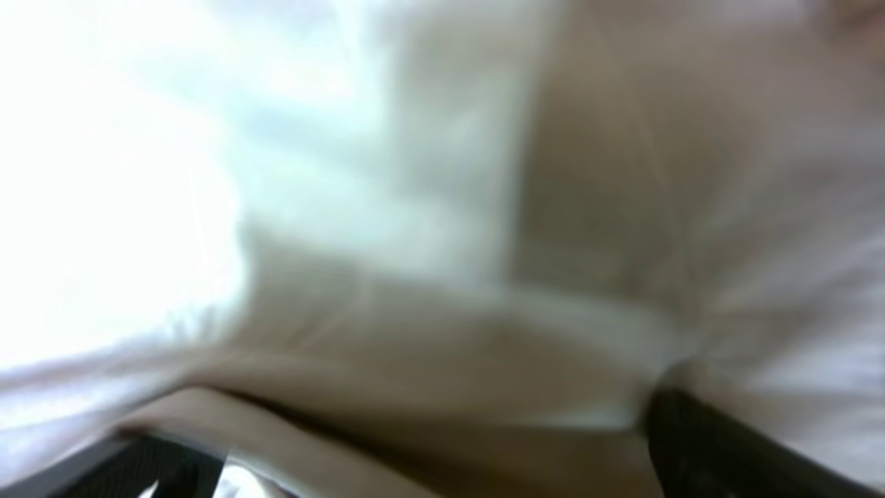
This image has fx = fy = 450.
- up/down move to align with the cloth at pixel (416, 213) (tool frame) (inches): 1.5 up
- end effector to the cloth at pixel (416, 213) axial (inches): 0.6
